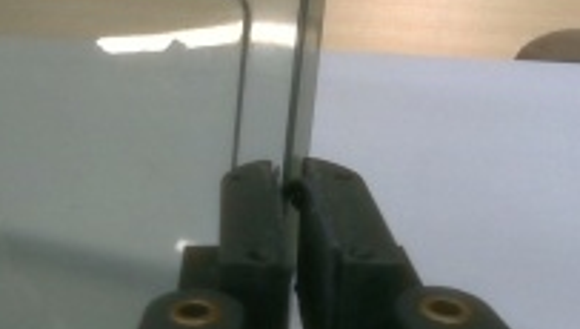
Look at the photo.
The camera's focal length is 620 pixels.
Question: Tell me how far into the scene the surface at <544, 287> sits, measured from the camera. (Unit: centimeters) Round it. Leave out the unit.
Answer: 18

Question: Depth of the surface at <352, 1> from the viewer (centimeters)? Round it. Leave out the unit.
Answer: 29

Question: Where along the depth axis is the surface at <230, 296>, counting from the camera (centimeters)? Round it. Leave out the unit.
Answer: 7

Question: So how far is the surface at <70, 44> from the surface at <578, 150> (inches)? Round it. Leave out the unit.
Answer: 6

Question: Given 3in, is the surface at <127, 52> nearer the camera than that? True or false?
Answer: False

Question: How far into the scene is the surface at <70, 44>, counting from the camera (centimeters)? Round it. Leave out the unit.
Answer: 17

